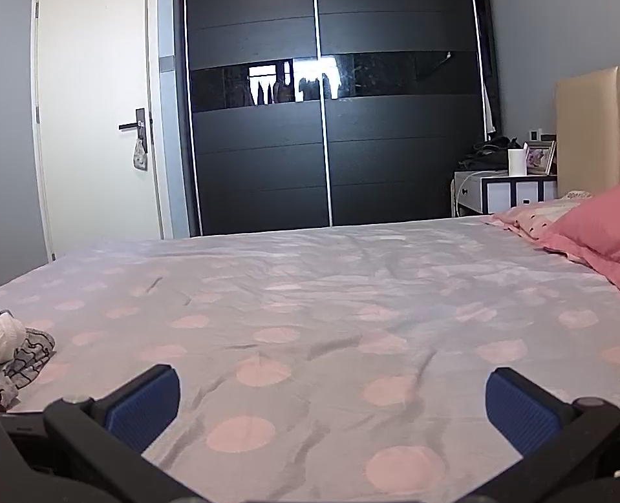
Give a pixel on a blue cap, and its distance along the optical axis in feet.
I can't answer that: there isn't a blue cap in the photo.
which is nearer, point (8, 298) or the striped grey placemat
This image doesn't seem to have a striped grey placemat in it.
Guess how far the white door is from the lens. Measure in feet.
Depth: 8.4 ft.
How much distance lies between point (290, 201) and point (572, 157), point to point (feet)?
It's about 5.1 ft.
